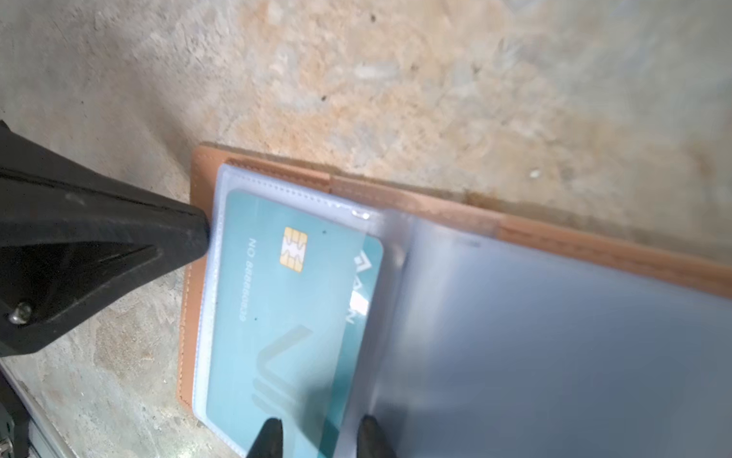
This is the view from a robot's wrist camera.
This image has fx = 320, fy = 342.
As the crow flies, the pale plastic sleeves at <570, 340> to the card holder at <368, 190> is 5.4 centimetres.
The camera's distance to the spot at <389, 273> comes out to 8.3 centimetres.
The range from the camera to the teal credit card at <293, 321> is 9.3 centimetres.
